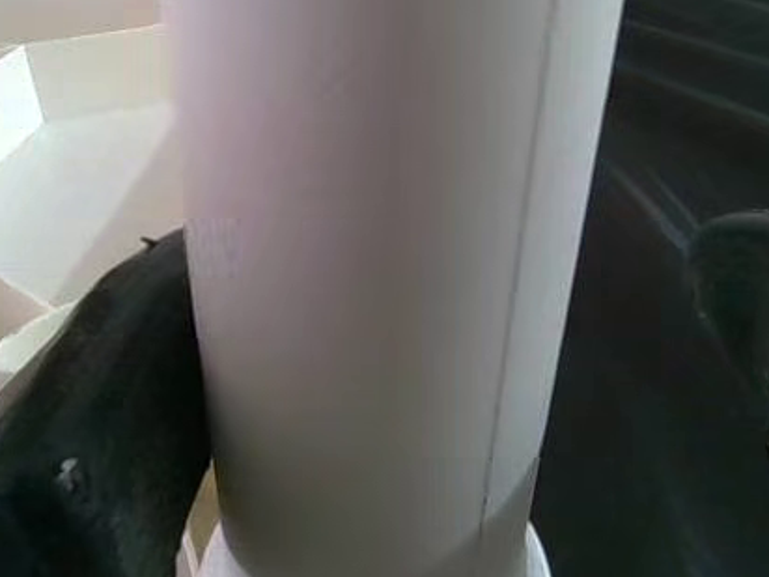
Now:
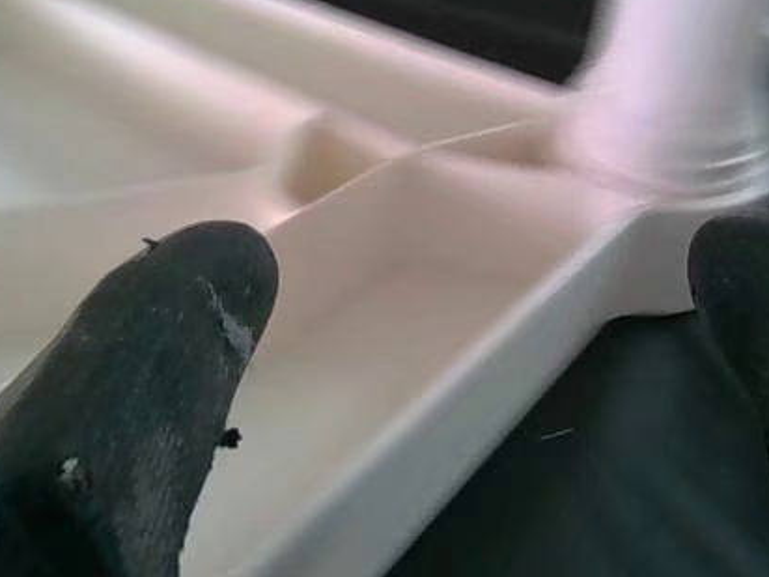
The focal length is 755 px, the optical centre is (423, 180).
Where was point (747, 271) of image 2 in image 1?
on the gripper
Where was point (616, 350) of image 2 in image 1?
out of view
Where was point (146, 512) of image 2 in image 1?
on the gripper
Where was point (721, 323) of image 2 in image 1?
on the gripper
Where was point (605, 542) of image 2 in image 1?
out of view
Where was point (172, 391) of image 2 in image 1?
on the gripper
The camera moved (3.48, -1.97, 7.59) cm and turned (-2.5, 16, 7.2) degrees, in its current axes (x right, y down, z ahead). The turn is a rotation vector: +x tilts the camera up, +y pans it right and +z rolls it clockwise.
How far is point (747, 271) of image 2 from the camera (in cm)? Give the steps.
Same point in image 1: it moves with the camera, so can't triangulate
Depth ≈ 8.6 cm
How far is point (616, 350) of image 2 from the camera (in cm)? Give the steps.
Same point in image 1: out of view, so can't triangulate
Depth ≈ 22.5 cm
